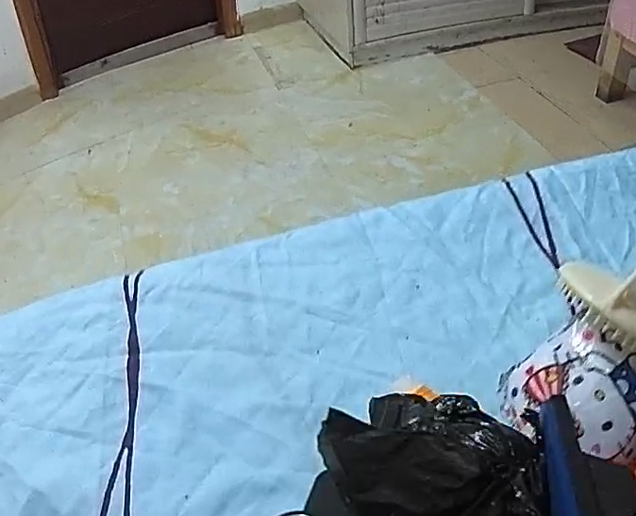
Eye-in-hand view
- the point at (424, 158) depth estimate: 1.6 metres.
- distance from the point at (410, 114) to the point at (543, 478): 1.7 metres.
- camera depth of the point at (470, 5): 1.9 metres.
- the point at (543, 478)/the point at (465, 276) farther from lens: The point at (465, 276).
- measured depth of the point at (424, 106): 1.8 metres.
